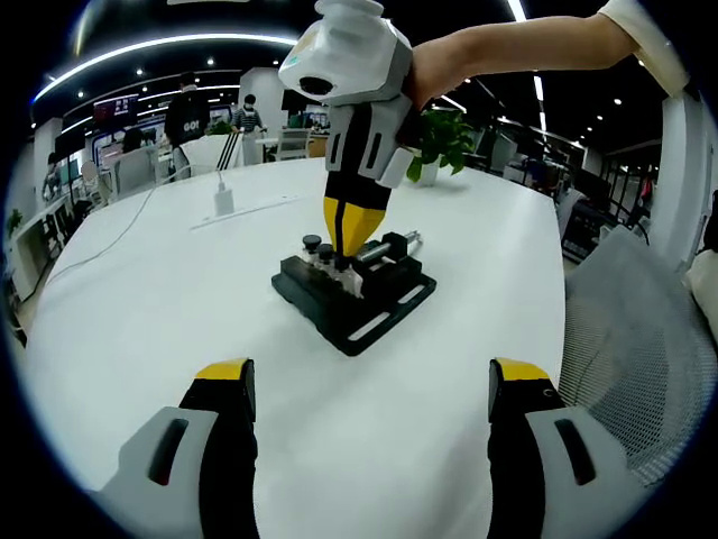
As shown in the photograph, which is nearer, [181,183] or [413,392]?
[413,392]

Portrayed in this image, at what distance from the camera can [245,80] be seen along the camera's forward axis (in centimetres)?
369.5

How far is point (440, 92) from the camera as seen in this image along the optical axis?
134mm

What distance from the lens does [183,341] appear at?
167mm

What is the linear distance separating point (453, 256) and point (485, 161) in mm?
1901

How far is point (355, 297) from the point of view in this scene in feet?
0.694

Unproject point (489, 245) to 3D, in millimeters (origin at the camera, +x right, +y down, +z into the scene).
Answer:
(241, -33, 422)

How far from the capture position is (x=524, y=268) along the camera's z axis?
0.356m

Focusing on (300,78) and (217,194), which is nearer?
(300,78)

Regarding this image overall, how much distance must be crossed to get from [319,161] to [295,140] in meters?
2.440

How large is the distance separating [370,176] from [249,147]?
1.206 m

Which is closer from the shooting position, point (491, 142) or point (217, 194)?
point (217, 194)

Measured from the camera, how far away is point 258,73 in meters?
3.719

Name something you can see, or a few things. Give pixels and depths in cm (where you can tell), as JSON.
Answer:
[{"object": "vise", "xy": [353, 294], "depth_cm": 21.2}, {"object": "grey mesh chair", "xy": [640, 326]}]

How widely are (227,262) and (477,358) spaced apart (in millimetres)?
325

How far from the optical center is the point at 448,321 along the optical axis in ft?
0.775

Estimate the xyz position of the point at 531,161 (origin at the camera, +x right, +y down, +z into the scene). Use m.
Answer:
(3.252, -2.001, 3.570)

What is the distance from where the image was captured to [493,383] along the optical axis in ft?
0.330
